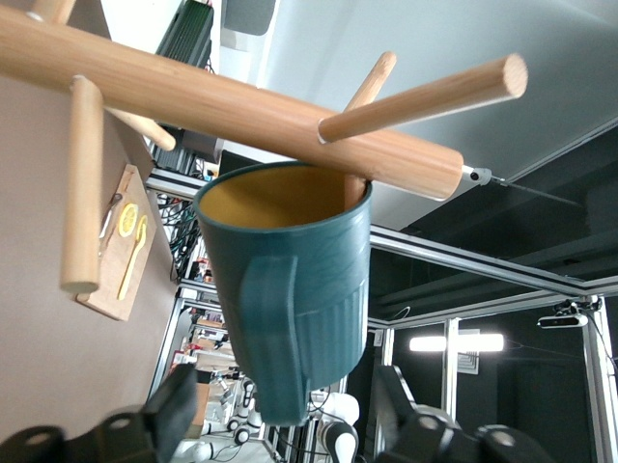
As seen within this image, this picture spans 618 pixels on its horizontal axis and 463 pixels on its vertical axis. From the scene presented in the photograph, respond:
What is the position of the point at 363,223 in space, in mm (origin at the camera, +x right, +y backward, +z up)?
(21, -152, 5)

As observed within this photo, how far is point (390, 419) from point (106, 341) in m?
0.824

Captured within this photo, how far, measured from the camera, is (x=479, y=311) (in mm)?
1374

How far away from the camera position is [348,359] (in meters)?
0.174

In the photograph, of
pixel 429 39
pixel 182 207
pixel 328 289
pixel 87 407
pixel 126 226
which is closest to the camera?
pixel 328 289

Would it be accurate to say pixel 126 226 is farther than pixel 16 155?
Yes

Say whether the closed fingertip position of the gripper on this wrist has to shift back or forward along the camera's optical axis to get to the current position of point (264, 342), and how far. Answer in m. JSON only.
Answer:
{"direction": "back", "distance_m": 0.021}

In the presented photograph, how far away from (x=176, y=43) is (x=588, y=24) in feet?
8.106

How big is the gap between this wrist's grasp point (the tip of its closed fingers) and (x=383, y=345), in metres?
1.924

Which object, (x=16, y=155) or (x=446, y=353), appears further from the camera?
(x=446, y=353)

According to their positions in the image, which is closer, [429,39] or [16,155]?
[16,155]

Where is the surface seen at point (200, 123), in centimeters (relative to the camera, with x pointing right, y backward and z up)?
(-4.4, -14.7, 4.4)

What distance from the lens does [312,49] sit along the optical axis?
8.656 ft

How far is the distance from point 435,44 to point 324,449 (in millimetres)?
2414

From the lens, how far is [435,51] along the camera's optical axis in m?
2.463

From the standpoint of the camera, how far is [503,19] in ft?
7.135

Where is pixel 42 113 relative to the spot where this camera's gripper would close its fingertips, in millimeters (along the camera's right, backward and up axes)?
(-248, -192, 180)

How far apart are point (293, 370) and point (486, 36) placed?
8.948 ft

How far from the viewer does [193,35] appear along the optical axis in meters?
0.726

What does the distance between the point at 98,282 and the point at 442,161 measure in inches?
5.48

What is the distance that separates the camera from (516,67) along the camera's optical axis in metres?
0.085

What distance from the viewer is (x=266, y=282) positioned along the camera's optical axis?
0.139 metres

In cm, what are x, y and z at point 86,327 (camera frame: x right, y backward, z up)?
(-38.6, -63.5, -15.8)

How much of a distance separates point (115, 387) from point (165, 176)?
613 mm

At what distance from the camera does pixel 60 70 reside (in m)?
0.134

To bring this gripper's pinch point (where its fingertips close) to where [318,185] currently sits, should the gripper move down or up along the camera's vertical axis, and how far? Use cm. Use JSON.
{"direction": "up", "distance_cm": 8.6}

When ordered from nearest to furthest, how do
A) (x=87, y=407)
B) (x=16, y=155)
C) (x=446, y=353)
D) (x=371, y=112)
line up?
(x=371, y=112) < (x=16, y=155) < (x=87, y=407) < (x=446, y=353)
